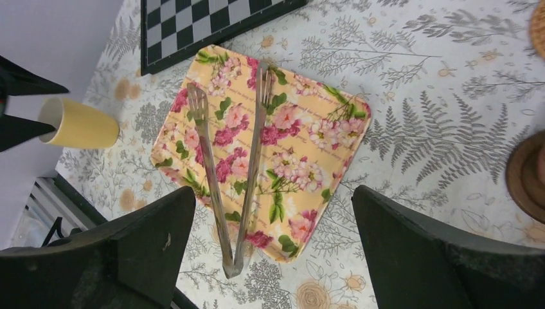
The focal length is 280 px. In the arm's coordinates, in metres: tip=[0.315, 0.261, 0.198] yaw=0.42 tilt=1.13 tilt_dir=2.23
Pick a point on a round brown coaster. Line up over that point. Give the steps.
Round brown coaster: at (525, 186)
Going straight down, the gripper lands at: (351, 203)
Gap right in the image ~ 0.155 m
Gap up in the image ~ 0.012 m
Image right, in the arm's axes = (cos(yaw), sin(yaw)) = (cos(0.42), sin(0.42)) = (0.913, 0.408)
Image up, in the arm's axes = (-sin(yaw), cos(yaw)) = (-0.408, 0.913)
Move = gap right * image right + gap up * image up = 0.155 * (0.913, 0.408) + 0.012 * (-0.408, 0.913) = (0.137, 0.074) m
New position = tip + move = (0.315, 0.261) + (0.137, 0.074) = (0.452, 0.335) m
Length of the move = sqrt(0.137**2 + 0.074**2) = 0.156 m
Lined up before the move (within 0.02 m)? 0.156 >= 0.02, so no
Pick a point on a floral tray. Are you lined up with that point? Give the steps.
Floral tray: at (319, 119)
Going straight down, the gripper lands at: (351, 203)
Gap right in the image ~ -0.033 m
Gap up in the image ~ 0.103 m
Image right, in the arm's axes = (cos(yaw), sin(yaw)) = (cos(0.42), sin(0.42)) = (0.913, 0.408)
Image up, in the arm's axes = (-sin(yaw), cos(yaw)) = (-0.408, 0.913)
Move = gap right * image right + gap up * image up = -0.033 * (0.913, 0.408) + 0.103 * (-0.408, 0.913) = (-0.072, 0.081) m
New position = tip + move = (0.315, 0.261) + (-0.072, 0.081) = (0.243, 0.342) m
Length of the move = sqrt((-0.072)**2 + 0.081**2) = 0.108 m
Lined up (within 0.02 m)? 0.108 >= 0.02, so no
